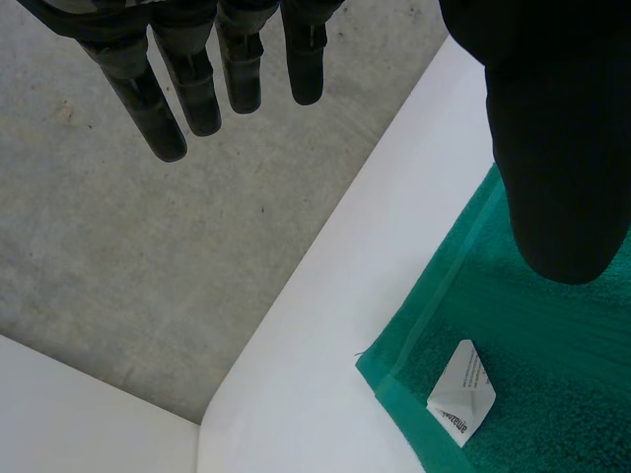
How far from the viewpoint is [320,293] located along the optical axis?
494mm

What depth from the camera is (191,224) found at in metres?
0.61

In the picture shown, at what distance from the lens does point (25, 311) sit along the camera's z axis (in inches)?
22.31

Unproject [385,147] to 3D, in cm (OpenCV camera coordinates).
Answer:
(11.0, -14.6, 61.1)

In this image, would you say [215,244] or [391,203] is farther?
[215,244]

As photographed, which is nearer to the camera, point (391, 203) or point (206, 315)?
point (391, 203)

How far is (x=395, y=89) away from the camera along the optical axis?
2.171 ft

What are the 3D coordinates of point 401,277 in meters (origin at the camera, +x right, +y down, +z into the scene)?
(0.078, 0.034, 0.354)

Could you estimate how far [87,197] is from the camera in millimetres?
567

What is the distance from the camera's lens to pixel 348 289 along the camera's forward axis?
1.408 feet

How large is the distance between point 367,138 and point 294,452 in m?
0.50

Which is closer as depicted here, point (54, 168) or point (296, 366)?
point (296, 366)

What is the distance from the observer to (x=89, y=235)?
57.4 cm

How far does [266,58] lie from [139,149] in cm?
24.0

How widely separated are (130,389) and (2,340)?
0.630ft

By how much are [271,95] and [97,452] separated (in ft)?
1.80

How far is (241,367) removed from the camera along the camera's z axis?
1.980 feet

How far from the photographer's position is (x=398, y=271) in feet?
1.19

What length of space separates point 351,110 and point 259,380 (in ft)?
1.46

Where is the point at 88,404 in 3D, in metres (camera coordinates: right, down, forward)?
(-0.316, 0.229, 0.531)

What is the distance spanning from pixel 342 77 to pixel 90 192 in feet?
1.42
